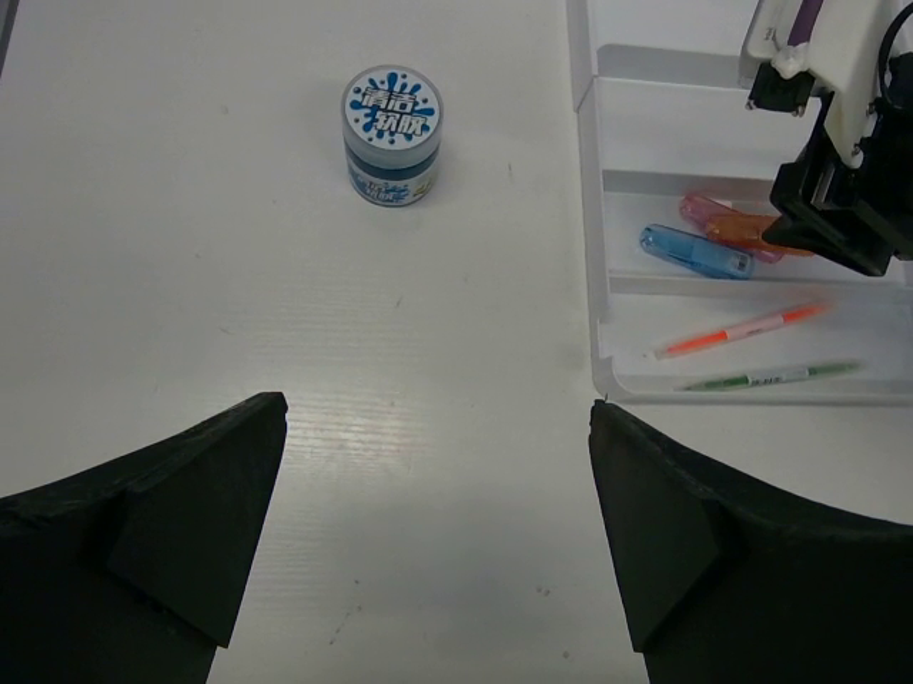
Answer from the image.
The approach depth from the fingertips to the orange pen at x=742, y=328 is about 7.4 in.
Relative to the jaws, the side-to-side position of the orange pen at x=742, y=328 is 8.4 in right.
